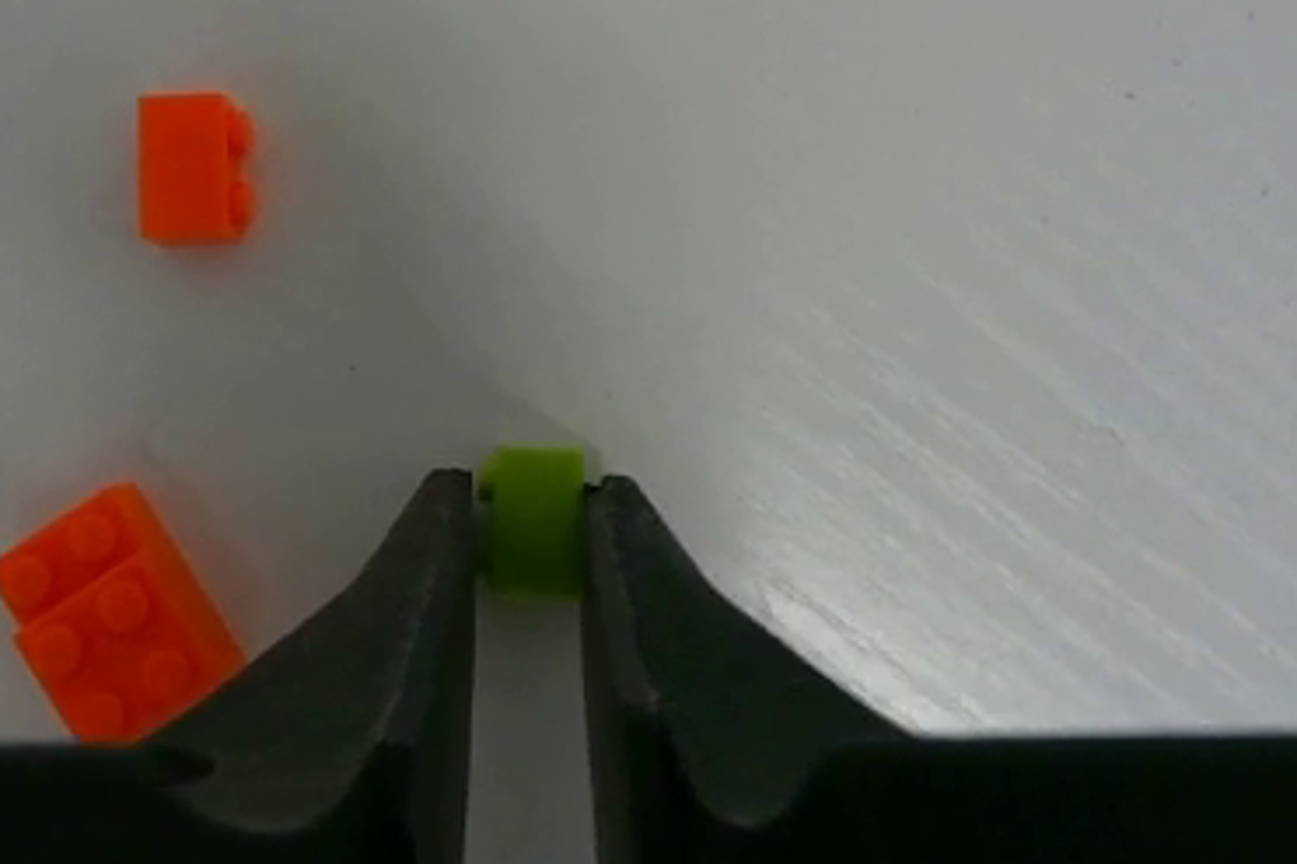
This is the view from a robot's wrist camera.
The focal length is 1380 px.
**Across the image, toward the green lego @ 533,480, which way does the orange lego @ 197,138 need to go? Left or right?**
right

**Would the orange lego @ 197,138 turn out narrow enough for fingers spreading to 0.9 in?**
yes

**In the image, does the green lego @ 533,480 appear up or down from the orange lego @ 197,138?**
down

